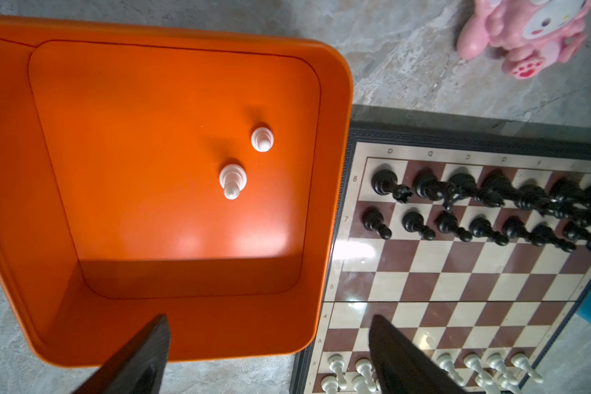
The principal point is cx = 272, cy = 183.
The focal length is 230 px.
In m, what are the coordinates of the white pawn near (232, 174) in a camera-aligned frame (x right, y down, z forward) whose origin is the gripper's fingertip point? (-0.024, -0.061, 0.068)
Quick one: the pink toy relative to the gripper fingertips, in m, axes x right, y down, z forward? (0.141, -0.140, 0.032)
